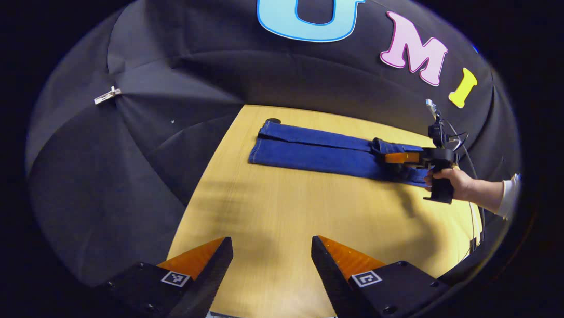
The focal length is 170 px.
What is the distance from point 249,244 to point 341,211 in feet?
0.648

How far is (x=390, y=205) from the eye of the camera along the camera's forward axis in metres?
0.334

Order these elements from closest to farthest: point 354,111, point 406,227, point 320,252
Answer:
point 320,252, point 406,227, point 354,111

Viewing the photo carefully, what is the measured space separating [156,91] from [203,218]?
0.492 metres

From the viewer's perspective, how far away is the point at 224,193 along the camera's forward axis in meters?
0.319

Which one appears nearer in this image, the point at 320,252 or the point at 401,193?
the point at 320,252

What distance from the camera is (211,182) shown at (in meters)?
0.336

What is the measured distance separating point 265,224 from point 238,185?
0.115 meters

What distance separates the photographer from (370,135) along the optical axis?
562mm

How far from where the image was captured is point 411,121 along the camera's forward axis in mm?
590

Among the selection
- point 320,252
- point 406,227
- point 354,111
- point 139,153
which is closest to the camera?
point 320,252

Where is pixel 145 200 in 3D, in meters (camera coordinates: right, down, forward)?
(-0.473, 0.157, 0.415)

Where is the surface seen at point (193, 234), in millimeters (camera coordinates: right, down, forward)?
(-156, 151, 236)

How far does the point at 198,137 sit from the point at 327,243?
0.631 metres

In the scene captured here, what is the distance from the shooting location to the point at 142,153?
16.93 inches

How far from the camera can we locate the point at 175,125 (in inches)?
20.34

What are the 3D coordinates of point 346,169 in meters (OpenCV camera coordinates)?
(0.168, 0.029, 0.408)

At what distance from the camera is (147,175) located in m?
0.432

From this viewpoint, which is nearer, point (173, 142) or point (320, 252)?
point (320, 252)

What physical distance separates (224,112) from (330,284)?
65.7cm

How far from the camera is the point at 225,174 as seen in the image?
360 millimetres

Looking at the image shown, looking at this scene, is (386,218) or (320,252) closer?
(320,252)

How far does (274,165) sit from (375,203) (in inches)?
10.52
